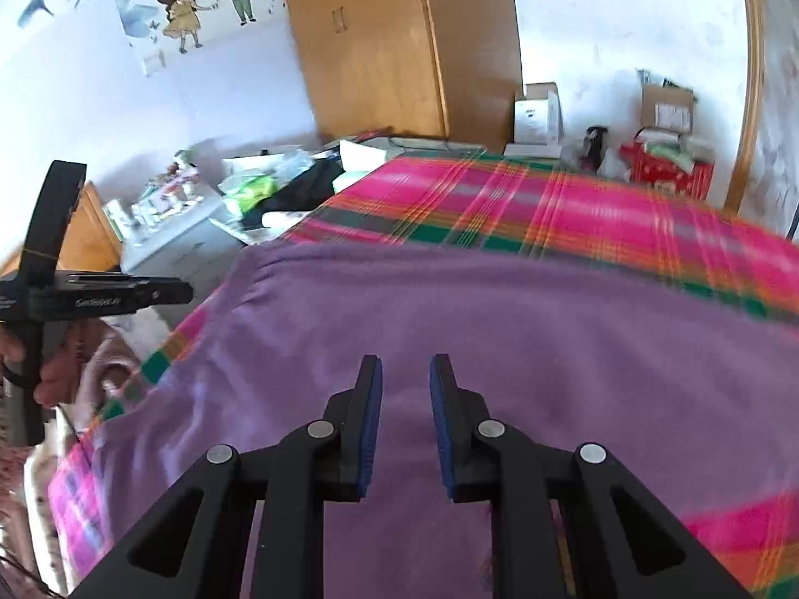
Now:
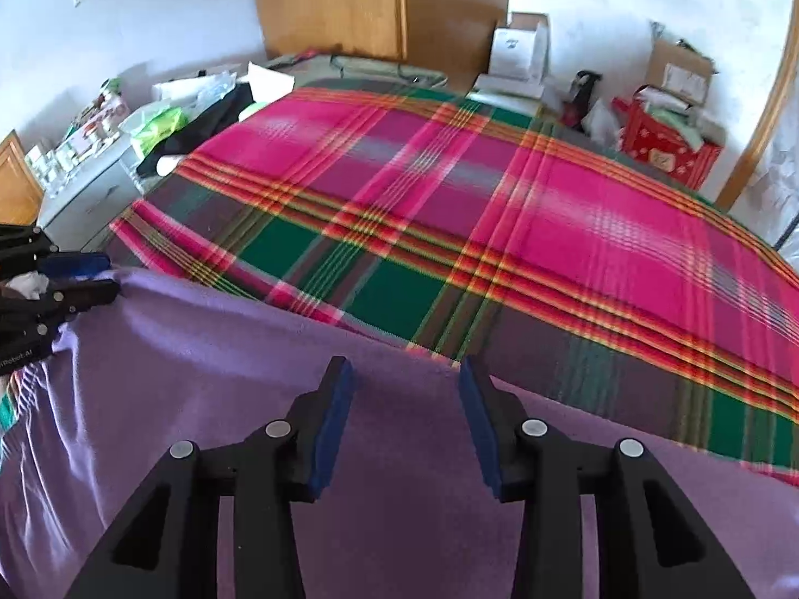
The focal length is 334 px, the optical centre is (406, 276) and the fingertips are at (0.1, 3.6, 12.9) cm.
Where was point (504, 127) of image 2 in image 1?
[538, 171]
